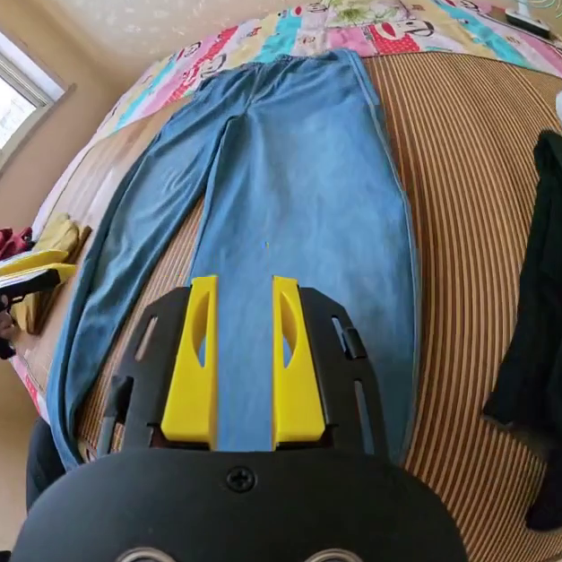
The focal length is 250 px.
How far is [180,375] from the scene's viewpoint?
0.227 feet

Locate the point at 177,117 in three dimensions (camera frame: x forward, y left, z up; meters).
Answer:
(0.447, 0.211, 0.356)

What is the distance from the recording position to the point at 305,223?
26.0cm

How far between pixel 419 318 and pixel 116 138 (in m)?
0.924

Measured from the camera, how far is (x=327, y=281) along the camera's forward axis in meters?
0.227

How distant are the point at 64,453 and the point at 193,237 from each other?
354mm

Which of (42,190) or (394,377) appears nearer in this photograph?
(394,377)

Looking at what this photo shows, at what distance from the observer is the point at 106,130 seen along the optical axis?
74.5cm

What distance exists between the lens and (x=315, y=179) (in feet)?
0.914

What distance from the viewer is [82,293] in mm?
314

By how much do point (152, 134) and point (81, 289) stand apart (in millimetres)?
432

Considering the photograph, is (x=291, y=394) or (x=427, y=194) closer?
(x=291, y=394)

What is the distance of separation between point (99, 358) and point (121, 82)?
1730mm

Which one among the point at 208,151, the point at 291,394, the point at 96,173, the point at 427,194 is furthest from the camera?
the point at 96,173

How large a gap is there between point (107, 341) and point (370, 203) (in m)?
0.364

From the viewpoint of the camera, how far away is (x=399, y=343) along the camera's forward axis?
0.182m

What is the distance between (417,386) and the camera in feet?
0.549

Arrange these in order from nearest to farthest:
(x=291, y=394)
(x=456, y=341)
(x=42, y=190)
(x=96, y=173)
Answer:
(x=291, y=394)
(x=456, y=341)
(x=96, y=173)
(x=42, y=190)

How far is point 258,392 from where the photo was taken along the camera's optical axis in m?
0.203

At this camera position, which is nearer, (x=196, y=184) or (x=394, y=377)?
(x=394, y=377)

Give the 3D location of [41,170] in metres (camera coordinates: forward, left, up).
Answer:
(0.877, 1.264, 0.619)

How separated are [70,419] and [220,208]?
0.352m

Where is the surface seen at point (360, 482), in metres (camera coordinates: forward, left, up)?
(0.044, -0.019, -0.044)
